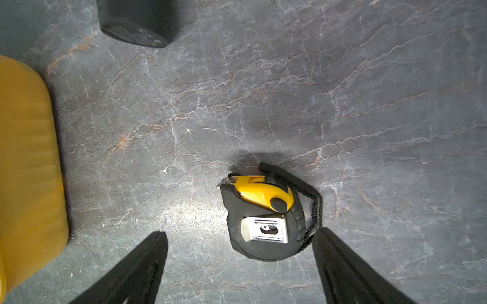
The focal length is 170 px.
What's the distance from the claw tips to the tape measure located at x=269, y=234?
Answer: 42 mm.
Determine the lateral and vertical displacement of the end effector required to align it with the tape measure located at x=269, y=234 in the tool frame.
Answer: 22 mm right, then 25 mm down.
